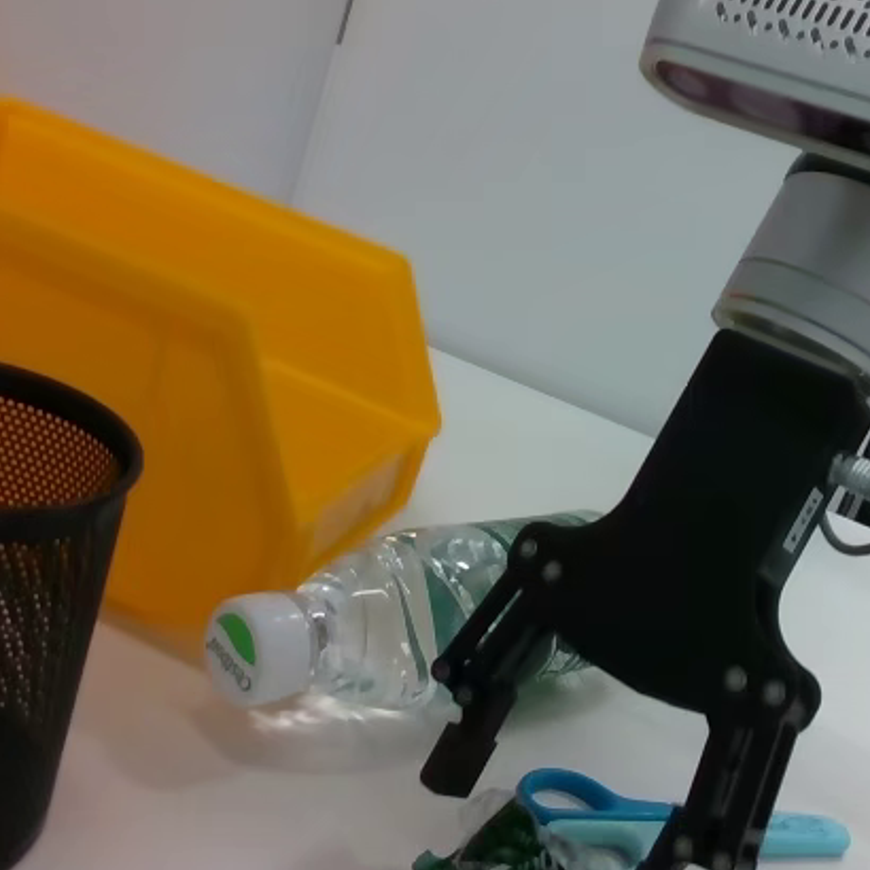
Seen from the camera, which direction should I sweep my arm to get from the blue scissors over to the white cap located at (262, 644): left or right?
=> left
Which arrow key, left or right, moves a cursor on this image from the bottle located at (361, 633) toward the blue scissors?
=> right
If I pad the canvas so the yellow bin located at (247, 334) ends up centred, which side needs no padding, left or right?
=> right
